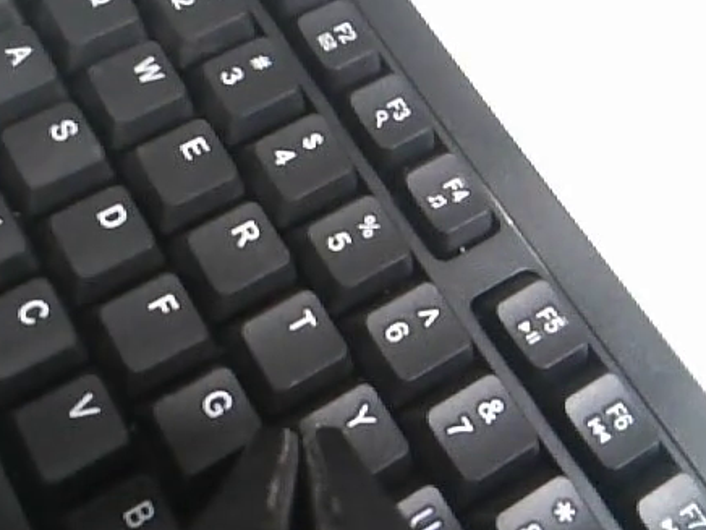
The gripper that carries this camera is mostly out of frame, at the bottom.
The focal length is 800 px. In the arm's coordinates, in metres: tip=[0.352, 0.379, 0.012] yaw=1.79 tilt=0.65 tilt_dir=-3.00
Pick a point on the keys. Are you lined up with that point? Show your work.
Keys: at (97, 224)
Where the gripper would land if lowered straight down: (296, 528)
Offset right in the image ≈ -0.035 m
Offset up in the image ≈ 0.051 m
Image right, in the arm's axes = (cos(yaw), sin(yaw)) = (cos(1.79), sin(1.79)) = (-0.217, 0.976)
Image up, in the arm's axes = (-sin(yaw), cos(yaw)) = (-0.976, -0.217)
Move = offset right × image right + offset up × image up = -0.035 × (-0.217, 0.976) + 0.051 × (-0.976, -0.217) = (-0.042, -0.045) m
New position = tip + move = (0.352, 0.379) + (-0.042, -0.045) = (0.310, 0.334) m
Distance to move = √((-0.042)² + (-0.045)²) = 0.062 m
Lined up (within 0.02 m)? 0.062 ≥ 0.02, so no
